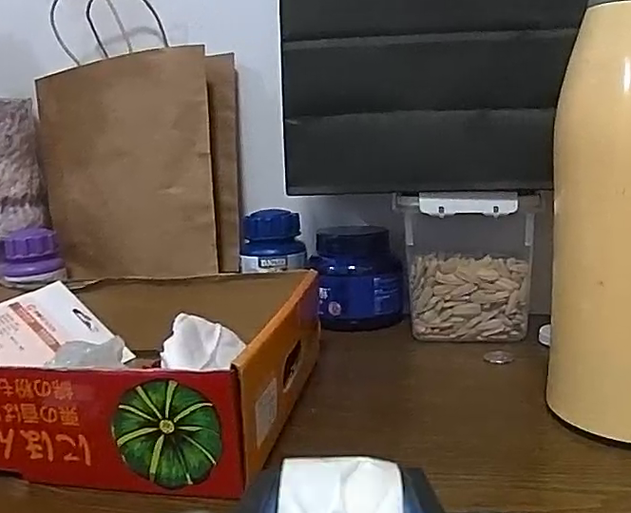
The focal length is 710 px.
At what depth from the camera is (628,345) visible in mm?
361

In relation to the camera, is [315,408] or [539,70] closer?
[315,408]

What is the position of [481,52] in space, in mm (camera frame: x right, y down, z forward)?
(128, -161, 527)

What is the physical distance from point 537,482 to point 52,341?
13.21 inches

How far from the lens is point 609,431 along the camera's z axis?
1.221 feet

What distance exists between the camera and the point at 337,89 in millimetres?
562

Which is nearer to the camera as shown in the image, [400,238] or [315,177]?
[315,177]

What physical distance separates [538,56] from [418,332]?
24.9cm

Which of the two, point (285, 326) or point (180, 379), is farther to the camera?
point (285, 326)

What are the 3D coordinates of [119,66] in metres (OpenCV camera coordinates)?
(-0.190, -0.186, 0.652)

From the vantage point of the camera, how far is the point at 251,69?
2.282 feet

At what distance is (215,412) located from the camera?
0.333m

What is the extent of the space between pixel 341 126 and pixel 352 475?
0.471 meters

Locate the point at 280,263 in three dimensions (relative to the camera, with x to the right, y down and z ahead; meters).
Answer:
(-0.032, 0.007, 0.653)

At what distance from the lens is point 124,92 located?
2.145 ft

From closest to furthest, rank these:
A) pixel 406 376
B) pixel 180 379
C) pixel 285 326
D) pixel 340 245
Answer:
pixel 180 379 < pixel 285 326 < pixel 406 376 < pixel 340 245

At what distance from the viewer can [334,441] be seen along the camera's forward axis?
409 millimetres

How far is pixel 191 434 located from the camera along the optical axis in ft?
1.106

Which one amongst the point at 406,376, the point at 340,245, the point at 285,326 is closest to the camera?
the point at 285,326

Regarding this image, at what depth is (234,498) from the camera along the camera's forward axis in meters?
0.342

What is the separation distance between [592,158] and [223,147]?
394mm

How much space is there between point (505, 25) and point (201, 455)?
391 mm

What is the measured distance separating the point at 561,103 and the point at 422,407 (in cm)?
21.4
